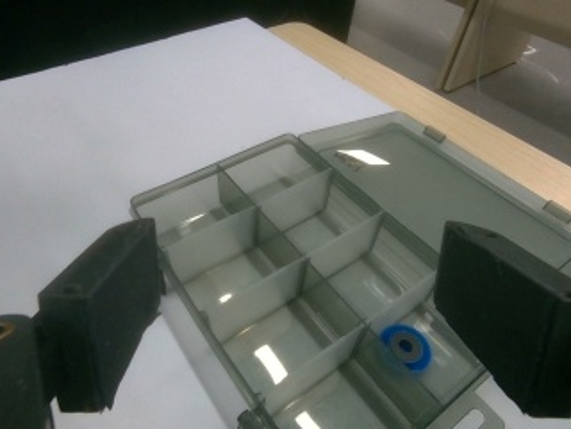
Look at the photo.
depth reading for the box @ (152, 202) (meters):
0.246
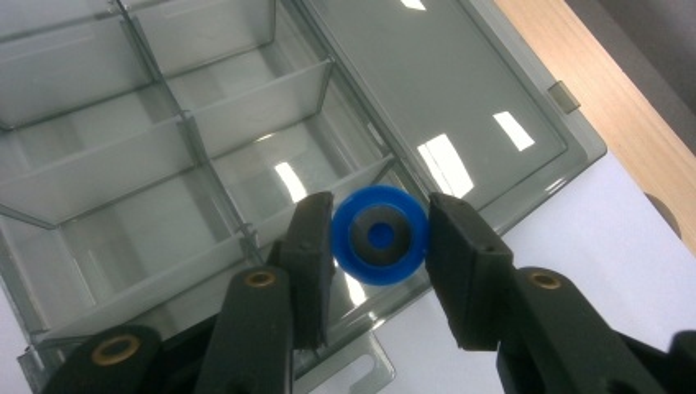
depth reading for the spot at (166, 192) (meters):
0.157
